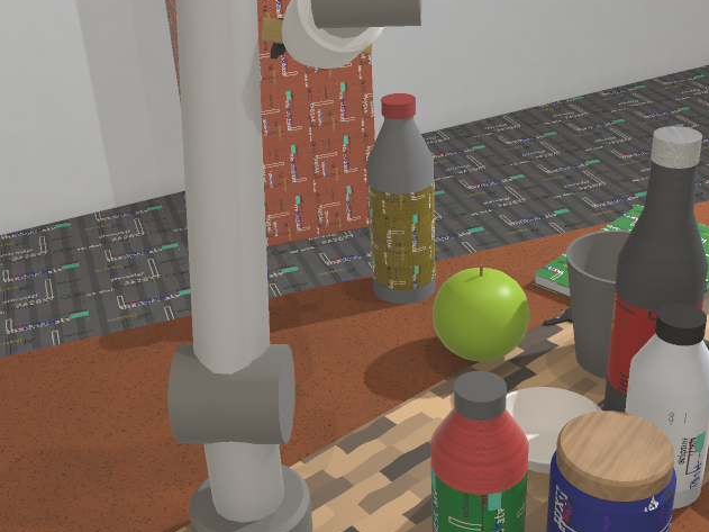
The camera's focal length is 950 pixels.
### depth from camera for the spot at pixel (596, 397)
74.6 cm

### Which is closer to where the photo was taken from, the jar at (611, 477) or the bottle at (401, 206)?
the jar

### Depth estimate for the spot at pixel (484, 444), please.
53.7 cm

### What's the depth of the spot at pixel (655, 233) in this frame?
62.4 cm

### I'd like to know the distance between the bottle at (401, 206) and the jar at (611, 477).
36.9 cm

